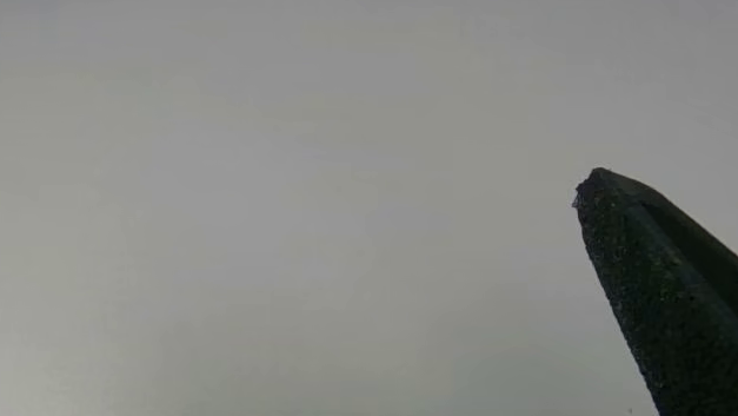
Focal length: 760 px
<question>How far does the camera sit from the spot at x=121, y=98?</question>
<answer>It's roughly 36.2 cm from the lens.</answer>
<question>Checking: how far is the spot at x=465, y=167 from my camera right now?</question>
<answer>35.3 cm.</answer>
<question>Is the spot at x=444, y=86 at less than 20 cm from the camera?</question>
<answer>no</answer>
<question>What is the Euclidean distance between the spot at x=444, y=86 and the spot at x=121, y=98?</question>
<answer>Around 16.0 cm, point to point.</answer>
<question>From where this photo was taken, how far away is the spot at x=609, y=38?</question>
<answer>Roughly 43.5 cm from the viewpoint.</answer>
